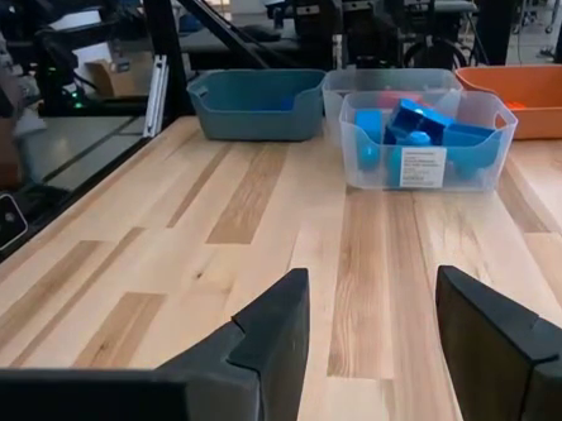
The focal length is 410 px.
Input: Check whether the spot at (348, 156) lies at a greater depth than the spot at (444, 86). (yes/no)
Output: no
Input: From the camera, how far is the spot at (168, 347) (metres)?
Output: approximately 0.303 m
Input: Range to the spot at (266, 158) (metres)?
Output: approximately 0.585 m
